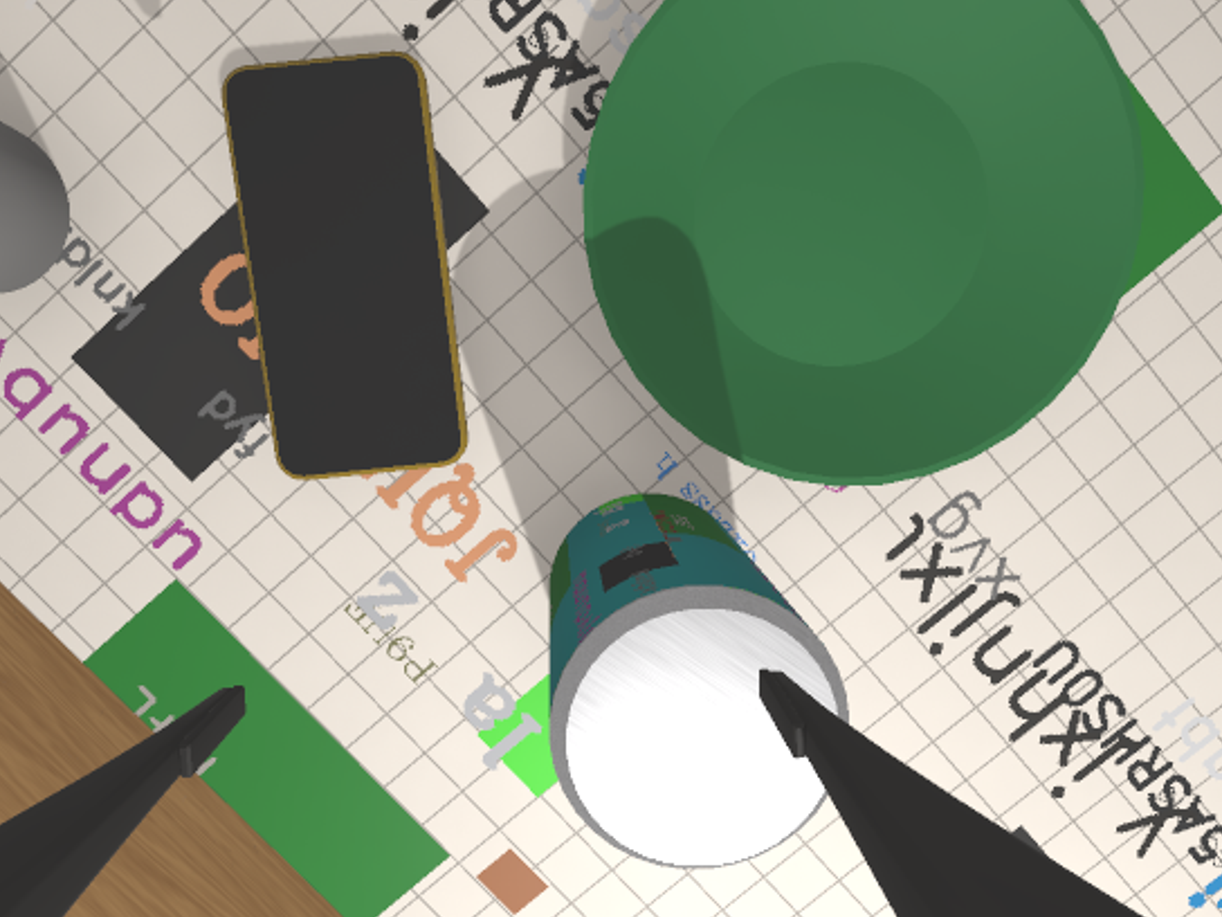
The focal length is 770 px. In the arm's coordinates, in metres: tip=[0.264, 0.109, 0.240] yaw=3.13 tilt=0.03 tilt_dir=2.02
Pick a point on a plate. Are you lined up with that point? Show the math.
Plate: at (863, 196)
Spot straight below the gripper: (525, 505)
Offset right in the picture ≈ 0.123 m
Offset up in the picture ≈ 0.108 m
Picture right, in the arm's axes = (cos(yaw), sin(yaw)) = (cos(3.13), sin(3.13)) = (-1.000, 0.012)
Picture up, in the arm's axes = (-sin(yaw), cos(yaw)) = (-0.012, -1.000)
Move = offset right × picture right + offset up × picture up = 0.123 × (-1.000, 0.012) + 0.108 × (-0.012, -1.000) = (-0.124, -0.107) m
Target = tip + move = (0.264, 0.109) + (-0.124, -0.107) = (0.140, 0.002) m
Distance to move = √((-0.124)² + (-0.107)²) = 0.164 m
Lined up (within 0.02 m)? 0.164 ≥ 0.02, so no
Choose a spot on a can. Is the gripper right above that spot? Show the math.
Can: at (677, 686)
Spot straight below the gripper: (525, 505)
Offset right in the picture ≈ 0.038 m
Offset up in the picture ≈ -0.019 m
Picture right, in the arm's axes = (cos(yaw), sin(yaw)) = (cos(3.13), sin(3.13)) = (-1.000, 0.012)
Picture up, in the arm's axes = (-sin(yaw), cos(yaw)) = (-0.012, -1.000)
Move = offset right × picture right + offset up × picture up = 0.038 × (-1.000, 0.012) + (-0.019) × (-0.012, -1.000) = (-0.038, 0.019) m
Target = tip + move = (0.264, 0.109) + (-0.038, 0.019) = (0.226, 0.128) m
Distance to move = √((-0.038)² + 0.019²) = 0.042 m
Lined up (within 0.02 m)? 0.042 ≥ 0.02, so no
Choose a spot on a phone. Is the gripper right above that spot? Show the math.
Phone: at (347, 264)
Spot straight below the gripper: (525, 505)
Offset right in the picture ≈ -0.059 m
Offset up in the picture ≈ 0.090 m
Picture right, in the arm's axes = (cos(yaw), sin(yaw)) = (cos(3.13), sin(3.13)) = (-1.000, 0.012)
Picture up, in the arm's axes = (-sin(yaw), cos(yaw)) = (-0.012, -1.000)
Move = offset right × picture right + offset up × picture up = -0.059 × (-1.000, 0.012) + 0.090 × (-0.012, -1.000) = (0.058, -0.091) m
Target = tip + move = (0.264, 0.109) + (0.058, -0.091) = (0.322, 0.018) m
Distance to move = √(0.058² + (-0.091)²) = 0.108 m
Lined up (within 0.02 m)? 0.108 ≥ 0.02, so no
